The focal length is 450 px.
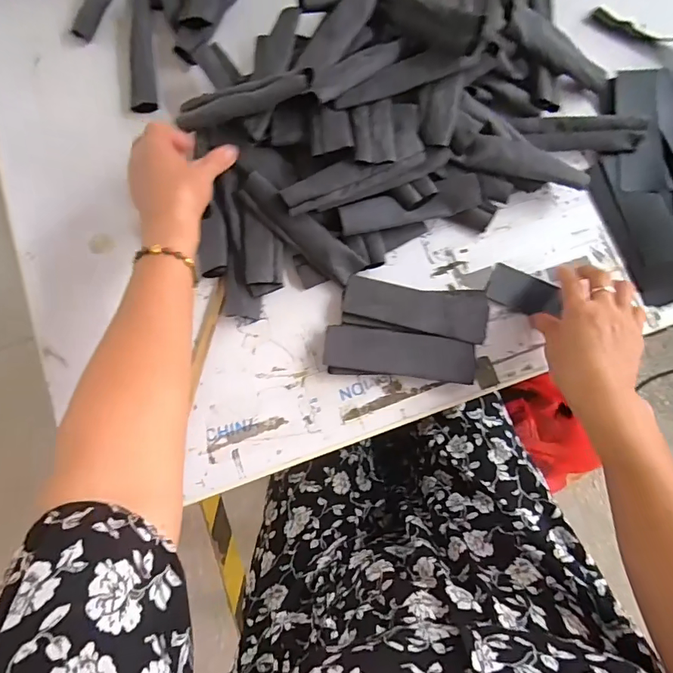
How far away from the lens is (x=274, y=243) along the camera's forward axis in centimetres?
47.7

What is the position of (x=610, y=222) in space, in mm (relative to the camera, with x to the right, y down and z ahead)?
(308, -128, 508)

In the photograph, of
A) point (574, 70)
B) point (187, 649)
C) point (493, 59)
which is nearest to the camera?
point (187, 649)

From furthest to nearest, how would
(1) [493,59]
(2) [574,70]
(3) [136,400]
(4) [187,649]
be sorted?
1. (2) [574,70]
2. (1) [493,59]
3. (3) [136,400]
4. (4) [187,649]

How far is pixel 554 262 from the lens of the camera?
0.498m

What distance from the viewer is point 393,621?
1.095 ft

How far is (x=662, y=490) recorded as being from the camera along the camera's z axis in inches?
13.36

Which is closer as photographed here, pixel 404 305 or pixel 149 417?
pixel 149 417

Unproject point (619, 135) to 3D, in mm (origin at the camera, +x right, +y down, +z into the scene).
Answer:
(312, -221, 497)

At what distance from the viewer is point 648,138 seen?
1.642ft

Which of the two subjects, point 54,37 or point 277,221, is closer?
point 277,221

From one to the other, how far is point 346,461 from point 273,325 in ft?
0.627

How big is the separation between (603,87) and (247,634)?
28.11 inches

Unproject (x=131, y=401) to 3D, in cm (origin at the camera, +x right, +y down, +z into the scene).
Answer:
(-13.5, 4.3, 29.7)

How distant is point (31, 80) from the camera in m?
0.534

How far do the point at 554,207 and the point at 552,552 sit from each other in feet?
1.234

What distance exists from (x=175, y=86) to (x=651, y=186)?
562mm

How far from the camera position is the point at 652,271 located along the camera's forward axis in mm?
486

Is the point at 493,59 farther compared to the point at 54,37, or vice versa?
the point at 54,37

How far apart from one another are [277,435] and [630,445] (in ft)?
1.022

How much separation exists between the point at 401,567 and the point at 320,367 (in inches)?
7.96

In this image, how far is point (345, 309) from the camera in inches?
18.83

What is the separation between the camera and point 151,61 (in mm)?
548
